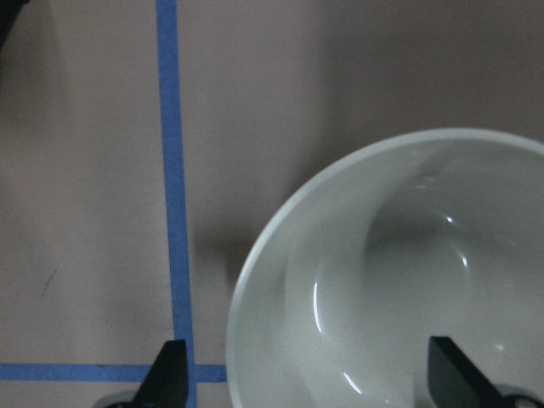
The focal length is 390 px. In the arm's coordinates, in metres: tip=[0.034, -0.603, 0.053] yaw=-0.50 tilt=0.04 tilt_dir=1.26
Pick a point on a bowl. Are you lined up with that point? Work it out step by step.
Bowl: pixel (410, 242)
Where the gripper would land: (300, 313)
Offset right in the picture ≈ 0.055 m
Offset up in the picture ≈ 0.036 m
Picture right, in the arm's axes = (cos(yaw), sin(yaw)) = (cos(-0.50), sin(-0.50)) = (0.878, -0.479)
Picture up, in the arm's axes = (-sin(yaw), cos(yaw)) = (0.479, 0.878)
Move = offset right * picture right + offset up * picture up = 0.055 * (0.878, -0.479) + 0.036 * (0.479, 0.878) = (0.066, 0.005) m
Goal = tip + move = (0.034, -0.603) + (0.066, 0.005) = (0.100, -0.598) m
Distance to move = sqrt(0.066^2 + 0.005^2) = 0.066 m
Lined up (within 0.02 m)? 0.066 >= 0.02, so no
